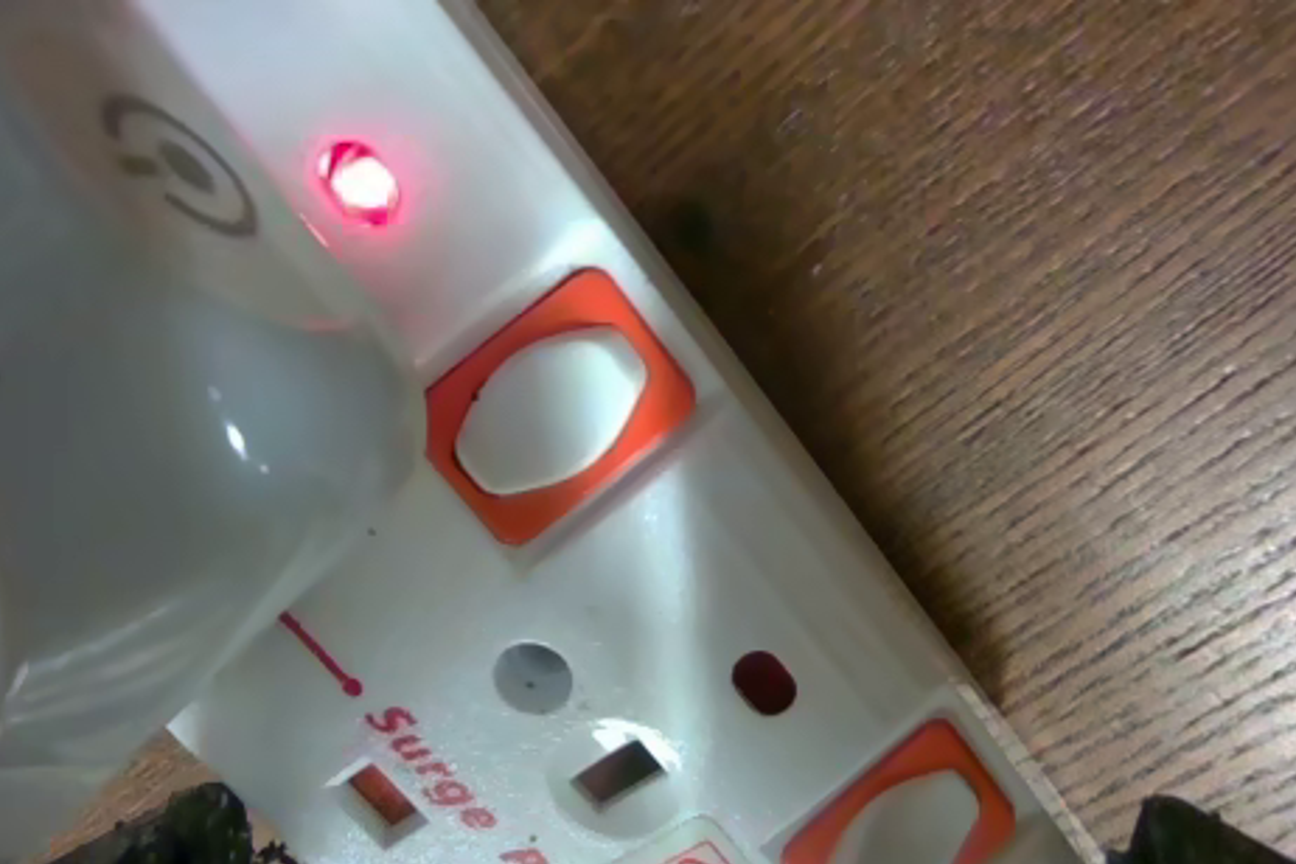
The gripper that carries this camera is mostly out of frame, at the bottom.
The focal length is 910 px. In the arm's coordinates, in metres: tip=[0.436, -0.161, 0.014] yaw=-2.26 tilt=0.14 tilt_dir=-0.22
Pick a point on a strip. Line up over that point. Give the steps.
Strip: pixel (646, 730)
Going straight down, the gripper lands at: (691, 836)
Error right in the image ≈ -0.004 m
Error up in the image ≈ 0.015 m
Image right, in the arm's axes = (cos(yaw), sin(yaw)) = (cos(-2.26), sin(-2.26)) = (-0.636, -0.772)
Image up, in the arm's axes = (-sin(yaw), cos(yaw)) = (0.772, -0.636)
Move = error right × image right + error up × image up = -0.004 × (-0.636, -0.772) + 0.015 × (0.772, -0.636) = (0.014, -0.006) m
New position = tip + move = (0.436, -0.161) + (0.014, -0.006) = (0.450, -0.167) m
Length of the move = √(0.014² + (-0.006)²) = 0.015 m
Already lined up (within 0.02 m)? 0.015 < 0.02, so yes
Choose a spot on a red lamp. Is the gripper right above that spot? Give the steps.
Red lamp: pixel (357, 183)
Going straight down, the gripper lands at: (691, 836)
Error right in the image ≈ -0.025 m
Error up in the image ≈ 0.064 m
Image right, in the arm's axes = (cos(yaw), sin(yaw)) = (cos(-2.26), sin(-2.26)) = (-0.636, -0.772)
Image up, in the arm's axes = (-sin(yaw), cos(yaw)) = (0.772, -0.636)
Move = error right × image right + error up × image up = -0.025 × (-0.636, -0.772) + 0.064 × (0.772, -0.636) = (0.065, -0.021) m
New position = tip + move = (0.436, -0.161) + (0.065, -0.021) = (0.501, -0.182) m
Length of the move = √(0.065² + (-0.021)²) = 0.068 m
Lined up (within 0.02 m)? 0.068 ≥ 0.02, so no
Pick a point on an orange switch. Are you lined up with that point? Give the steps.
Orange switch: pixel (556, 410)
Going straight down, the gripper lands at: (691, 836)
Error right in the image ≈ -0.011 m
Error up in the image ≈ 0.045 m
Image right, in the arm's axes = (cos(yaw), sin(yaw)) = (cos(-2.26), sin(-2.26)) = (-0.636, -0.772)
Image up, in the arm's axes = (-sin(yaw), cos(yaw)) = (0.772, -0.636)
Move = error right × image right + error up × image up = -0.011 × (-0.636, -0.772) + 0.045 × (0.772, -0.636) = (0.042, -0.020) m
New position = tip + move = (0.436, -0.161) + (0.042, -0.020) = (0.478, -0.181) m
Length of the move = √(0.042² + (-0.020)²) = 0.047 m
Lined up (within 0.02 m)? 0.047 ≥ 0.02, so no
